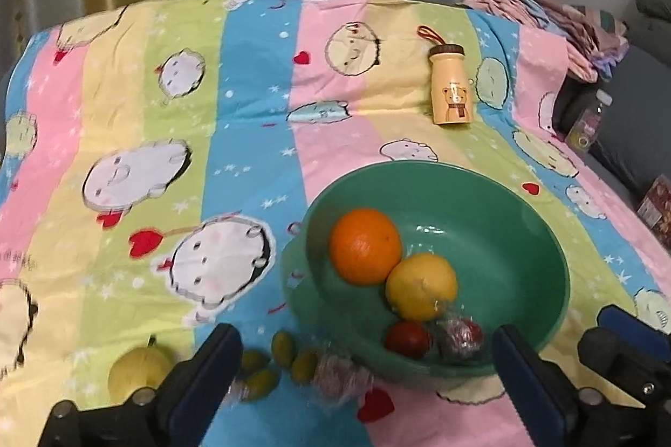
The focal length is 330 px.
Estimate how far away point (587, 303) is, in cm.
30.7
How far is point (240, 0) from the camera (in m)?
0.408
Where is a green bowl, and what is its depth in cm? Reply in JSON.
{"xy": [505, 257], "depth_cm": 30.4}
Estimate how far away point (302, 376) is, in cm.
21.6
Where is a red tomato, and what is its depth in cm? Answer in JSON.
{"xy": [410, 340], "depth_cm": 23.2}
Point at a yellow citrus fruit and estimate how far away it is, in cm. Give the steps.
Location: (422, 282)
Edge pixels: (395, 312), (447, 261)
Apparent size = √((447 − 395)² + (312 − 261)²) = 73 px
True size ≈ 5.6 cm
Depth = focal length × true size ÷ apparent size = 330 × 5.6 ÷ 73 = 25.3 cm
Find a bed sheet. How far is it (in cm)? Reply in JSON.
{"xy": [155, 121], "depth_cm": 41.9}
